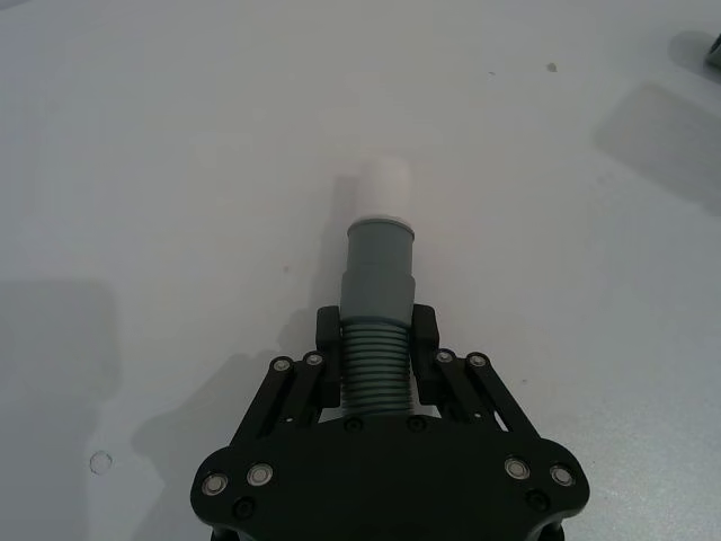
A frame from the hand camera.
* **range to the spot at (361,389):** 0.149 metres
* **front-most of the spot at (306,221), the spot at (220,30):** the spot at (306,221)
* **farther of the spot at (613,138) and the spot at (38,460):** the spot at (613,138)
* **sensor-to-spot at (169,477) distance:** 0.165 metres
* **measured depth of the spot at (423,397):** 0.149 metres
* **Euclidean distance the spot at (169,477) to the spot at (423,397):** 0.100 metres
